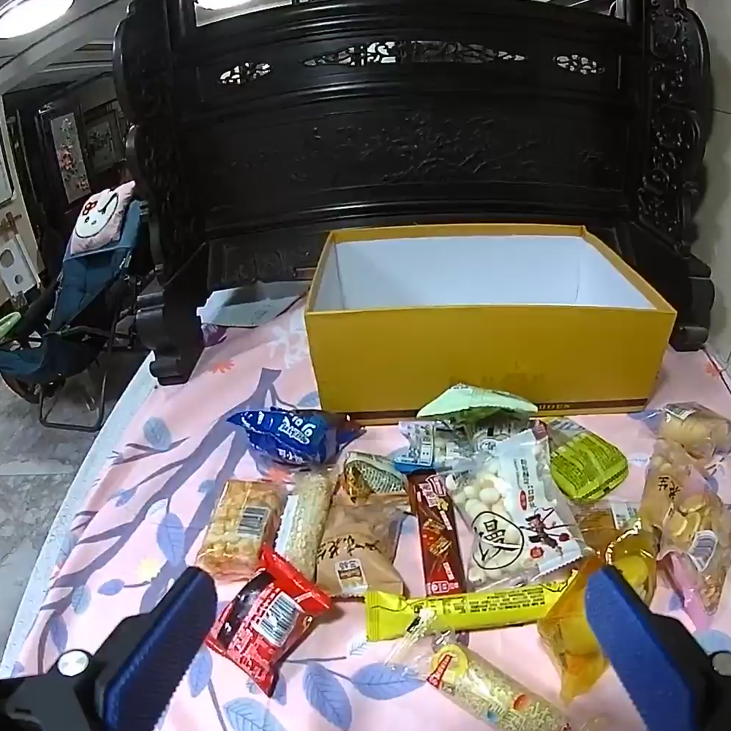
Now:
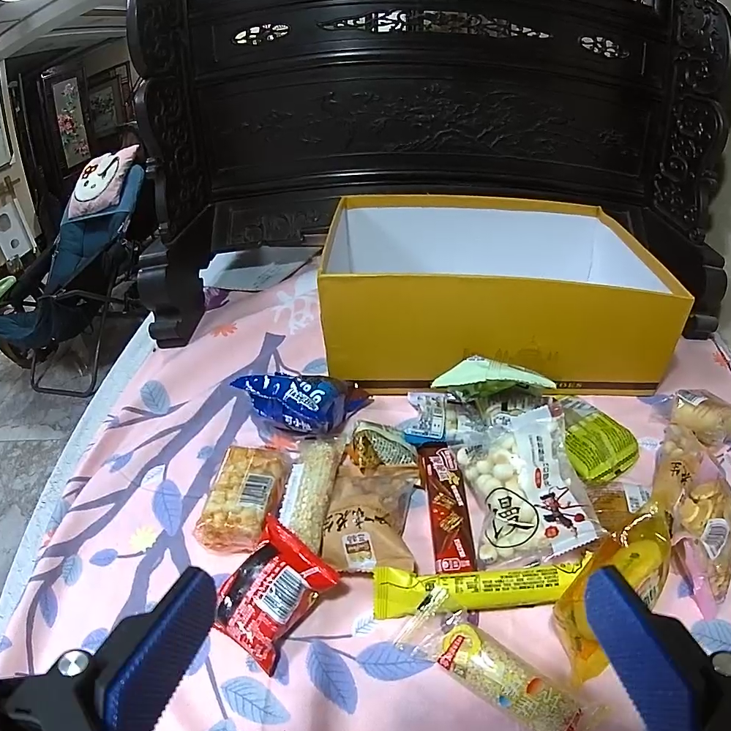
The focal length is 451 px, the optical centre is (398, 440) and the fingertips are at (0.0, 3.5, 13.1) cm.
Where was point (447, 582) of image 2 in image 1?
[435, 604]
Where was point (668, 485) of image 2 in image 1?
[655, 500]
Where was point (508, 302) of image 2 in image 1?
[490, 330]
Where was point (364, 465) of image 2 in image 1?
[354, 495]
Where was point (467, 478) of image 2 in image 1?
[456, 503]
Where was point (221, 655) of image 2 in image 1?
[222, 677]
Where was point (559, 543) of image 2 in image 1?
[545, 563]
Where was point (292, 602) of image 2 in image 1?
[287, 626]
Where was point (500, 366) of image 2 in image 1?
[483, 393]
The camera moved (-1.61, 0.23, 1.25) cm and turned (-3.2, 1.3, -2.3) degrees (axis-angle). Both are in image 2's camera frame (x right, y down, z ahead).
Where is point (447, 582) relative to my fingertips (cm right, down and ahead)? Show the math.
Match in image 1: (435, 604)
Lens distortion: small
With the camera's turn undone = (435, 604) rotated by (3.2, -1.3, 2.3) degrees = (418, 577)
Shift in x = 418 − 447 = -29 px
Pixels from centre = 418 − 398 = 20 px
Depth = (focal length × move right − pixels from centre × move ahead) / shift = (451 × (-1.61) − 20 × 1.25) / (-29) = (-726.11 − 25) / (-29) = -751.11 / (-29) = 25.9 cm
Right of the camera ≈ 2.9 cm
Down from the camera ≈ 8.5 cm
Offset = (right, down, depth) − fingertips = (2.9, 8.5, 25.9) − (0.0, 3.5, 13.1) = (2.9, 5.0, 12.8) cm
Between the fingers? no
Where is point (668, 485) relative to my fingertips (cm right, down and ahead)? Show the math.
Match in image 1: (655, 500)
Lens distortion: too large to triangulate
Depth by eye ≈ 29.5 cm
Right of the camera ≈ 20.4 cm
Down from the camera ≈ 3.4 cm
Offset = (right, down, depth) − fingertips = (20.4, 3.4, 29.5) − (0.0, 3.5, 13.1) = (20.4, -0.1, 16.4) cm
Between the fingers? no
